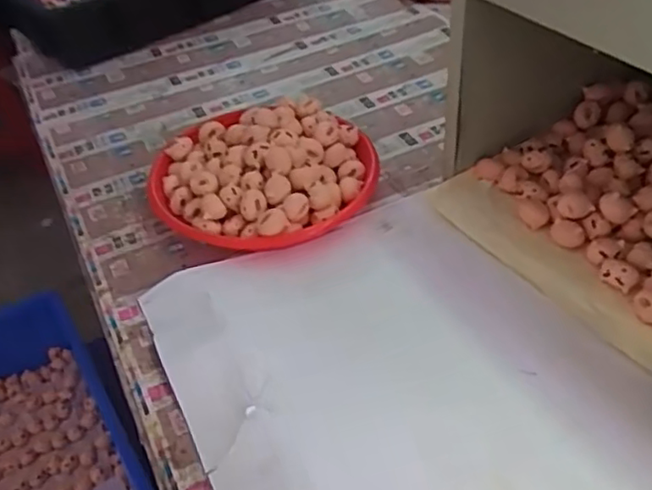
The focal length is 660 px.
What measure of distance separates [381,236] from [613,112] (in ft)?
0.953

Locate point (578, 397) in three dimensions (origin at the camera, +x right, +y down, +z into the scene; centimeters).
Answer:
(19.5, 11.7, 50.7)

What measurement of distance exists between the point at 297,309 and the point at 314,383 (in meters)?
0.072

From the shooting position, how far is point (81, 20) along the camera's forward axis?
1.142 meters

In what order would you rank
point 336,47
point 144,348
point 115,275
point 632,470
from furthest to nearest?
point 336,47, point 115,275, point 144,348, point 632,470

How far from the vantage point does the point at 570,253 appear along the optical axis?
59.3cm

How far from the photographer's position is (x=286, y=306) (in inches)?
22.17

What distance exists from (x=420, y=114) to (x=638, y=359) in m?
0.415

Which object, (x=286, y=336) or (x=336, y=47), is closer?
(x=286, y=336)

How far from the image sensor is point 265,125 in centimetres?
69.3

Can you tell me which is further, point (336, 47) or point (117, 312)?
point (336, 47)

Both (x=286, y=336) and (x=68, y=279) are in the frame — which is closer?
(x=286, y=336)

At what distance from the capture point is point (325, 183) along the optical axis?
0.676m

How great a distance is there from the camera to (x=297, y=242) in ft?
2.084

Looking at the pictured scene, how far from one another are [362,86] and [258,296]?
16.39 inches

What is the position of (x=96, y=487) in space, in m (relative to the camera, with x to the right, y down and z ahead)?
(-0.368, 0.387, 1.051)

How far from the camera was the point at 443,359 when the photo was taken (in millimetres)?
537

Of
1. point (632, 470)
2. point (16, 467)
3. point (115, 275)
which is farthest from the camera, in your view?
point (16, 467)

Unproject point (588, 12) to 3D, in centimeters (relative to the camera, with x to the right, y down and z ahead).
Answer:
(25.4, -22.5, 63.5)

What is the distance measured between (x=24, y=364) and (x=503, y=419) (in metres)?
1.062

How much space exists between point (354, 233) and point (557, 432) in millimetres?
264

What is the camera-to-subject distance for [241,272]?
1.998 ft

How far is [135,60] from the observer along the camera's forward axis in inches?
38.82
